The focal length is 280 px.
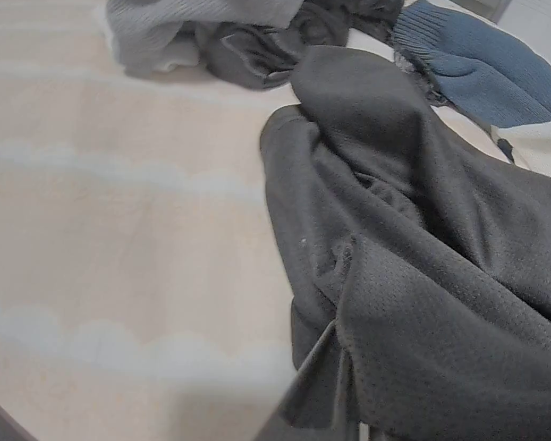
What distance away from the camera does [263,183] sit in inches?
5.47

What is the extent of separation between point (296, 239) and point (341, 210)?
2.1 centimetres

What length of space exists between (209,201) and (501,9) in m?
1.31

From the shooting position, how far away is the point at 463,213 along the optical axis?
0.301 ft

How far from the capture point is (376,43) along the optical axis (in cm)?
24.4

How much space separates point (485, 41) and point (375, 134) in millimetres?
229

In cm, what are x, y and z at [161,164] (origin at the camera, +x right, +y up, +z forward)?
(-5.7, 2.6, 13.5)

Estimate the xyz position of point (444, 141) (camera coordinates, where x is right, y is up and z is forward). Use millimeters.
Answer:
(71, 33, 99)

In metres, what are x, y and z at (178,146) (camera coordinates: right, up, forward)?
(-0.052, 0.037, 0.143)

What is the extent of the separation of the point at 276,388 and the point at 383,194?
3.44 inches

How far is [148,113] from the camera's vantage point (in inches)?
6.04

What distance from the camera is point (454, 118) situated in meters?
0.24

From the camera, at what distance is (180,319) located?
0.10m

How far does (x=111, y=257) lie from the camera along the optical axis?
0.345ft

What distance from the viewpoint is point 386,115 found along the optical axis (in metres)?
0.11

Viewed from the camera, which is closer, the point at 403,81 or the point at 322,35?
the point at 403,81

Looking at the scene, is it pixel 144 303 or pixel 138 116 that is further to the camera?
pixel 138 116

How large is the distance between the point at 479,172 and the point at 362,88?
2.77 inches

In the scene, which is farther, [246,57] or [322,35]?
[322,35]

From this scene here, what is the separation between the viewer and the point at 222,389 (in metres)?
0.09

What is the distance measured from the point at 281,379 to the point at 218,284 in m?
0.04

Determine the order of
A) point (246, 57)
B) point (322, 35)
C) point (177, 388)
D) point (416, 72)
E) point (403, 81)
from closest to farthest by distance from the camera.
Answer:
point (177, 388) < point (403, 81) < point (246, 57) < point (322, 35) < point (416, 72)

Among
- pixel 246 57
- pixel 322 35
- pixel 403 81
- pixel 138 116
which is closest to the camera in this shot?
pixel 403 81
